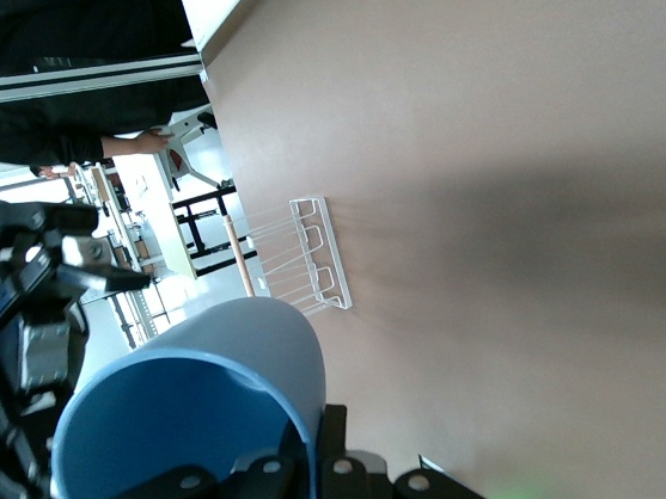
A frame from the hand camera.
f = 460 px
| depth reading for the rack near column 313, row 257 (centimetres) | 101 |
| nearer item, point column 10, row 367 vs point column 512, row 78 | point column 10, row 367 |
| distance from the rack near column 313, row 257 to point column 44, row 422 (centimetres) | 71 |
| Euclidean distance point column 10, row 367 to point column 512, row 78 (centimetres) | 50 |
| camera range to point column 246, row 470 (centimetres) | 12 |
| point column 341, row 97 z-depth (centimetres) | 73 |
